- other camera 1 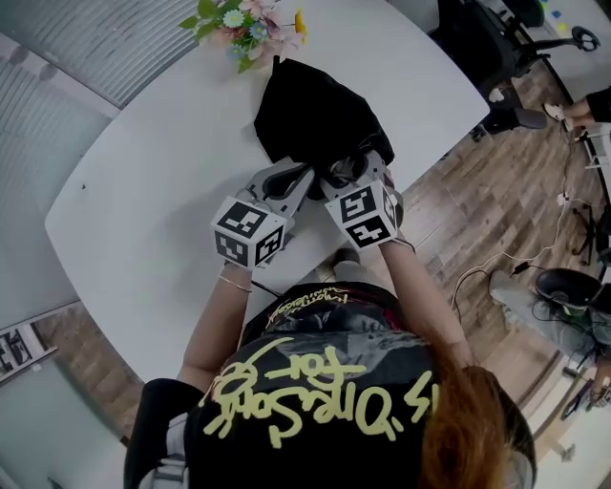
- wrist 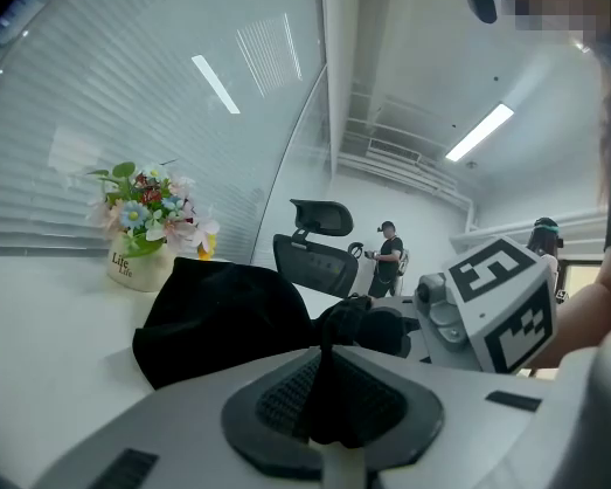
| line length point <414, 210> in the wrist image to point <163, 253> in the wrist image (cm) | 369 |
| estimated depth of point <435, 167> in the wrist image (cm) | 264 |
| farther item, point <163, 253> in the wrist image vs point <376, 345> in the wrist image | point <163, 253> in the wrist image |
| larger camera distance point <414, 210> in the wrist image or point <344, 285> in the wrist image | point <414, 210> in the wrist image |
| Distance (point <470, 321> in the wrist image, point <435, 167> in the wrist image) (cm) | 375 |
